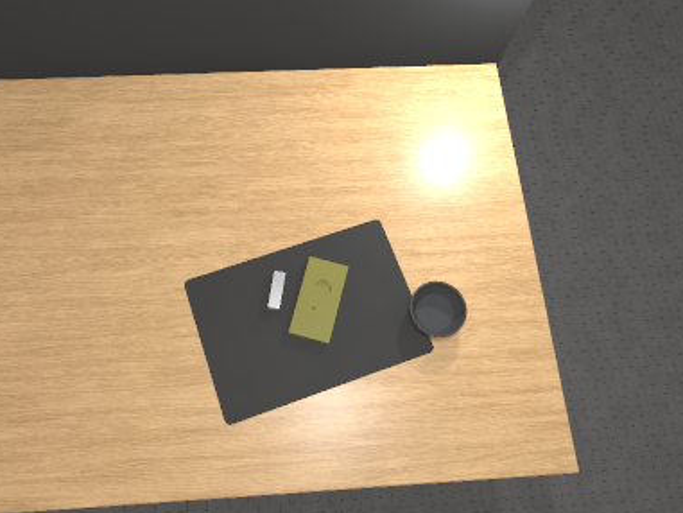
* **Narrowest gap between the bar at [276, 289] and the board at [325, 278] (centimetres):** 2.8 centimeters
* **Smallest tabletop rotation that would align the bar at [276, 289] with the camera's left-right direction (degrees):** 82 deg
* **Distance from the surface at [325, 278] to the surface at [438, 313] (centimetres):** 22.5 centimeters
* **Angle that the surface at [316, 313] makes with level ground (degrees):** 0 deg
